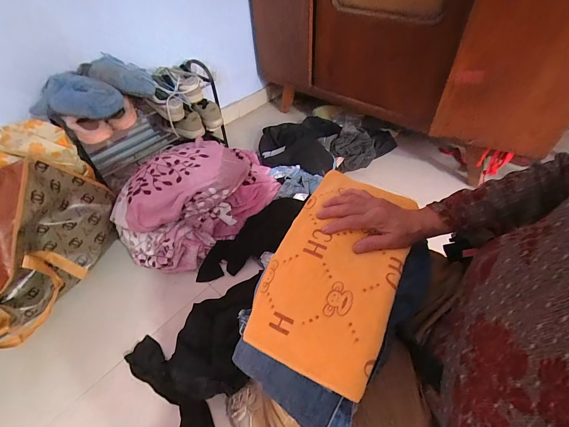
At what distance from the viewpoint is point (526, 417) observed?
8.52 inches

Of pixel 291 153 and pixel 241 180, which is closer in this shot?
pixel 241 180

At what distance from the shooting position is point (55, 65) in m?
1.160

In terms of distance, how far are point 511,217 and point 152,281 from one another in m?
1.022

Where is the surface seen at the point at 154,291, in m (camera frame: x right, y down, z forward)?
(-0.454, 0.272, 1.022)

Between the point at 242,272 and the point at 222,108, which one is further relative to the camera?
the point at 222,108

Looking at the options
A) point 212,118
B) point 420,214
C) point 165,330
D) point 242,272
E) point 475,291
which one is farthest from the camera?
point 212,118

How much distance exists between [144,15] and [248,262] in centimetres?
85.8

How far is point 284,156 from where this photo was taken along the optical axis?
1341mm

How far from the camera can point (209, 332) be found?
769 mm

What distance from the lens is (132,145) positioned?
4.389ft

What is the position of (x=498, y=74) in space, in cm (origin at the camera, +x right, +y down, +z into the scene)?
(67.1, -43.6, 91.8)

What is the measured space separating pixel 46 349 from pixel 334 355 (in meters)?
1.000

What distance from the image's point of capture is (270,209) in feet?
3.492

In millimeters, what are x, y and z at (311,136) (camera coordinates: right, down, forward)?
(133, -371, 1413)

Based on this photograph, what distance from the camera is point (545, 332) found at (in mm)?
214

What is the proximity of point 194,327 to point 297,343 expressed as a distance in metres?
0.485

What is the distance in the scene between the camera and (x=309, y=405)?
40.0 cm

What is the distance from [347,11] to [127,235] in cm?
129.4

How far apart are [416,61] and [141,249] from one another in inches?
47.56

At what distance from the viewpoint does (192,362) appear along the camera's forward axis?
73.6cm

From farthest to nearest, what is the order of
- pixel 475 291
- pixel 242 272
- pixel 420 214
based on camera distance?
pixel 242 272 > pixel 420 214 > pixel 475 291

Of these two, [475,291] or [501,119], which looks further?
[501,119]
